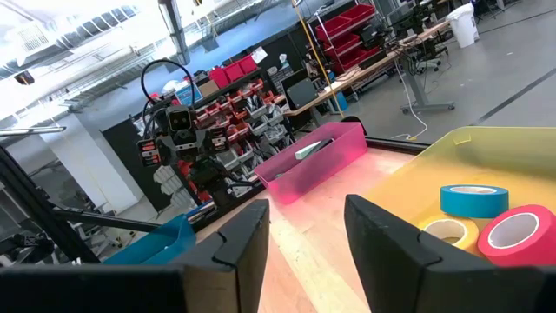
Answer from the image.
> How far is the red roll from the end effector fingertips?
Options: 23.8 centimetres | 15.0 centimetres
23.8 centimetres
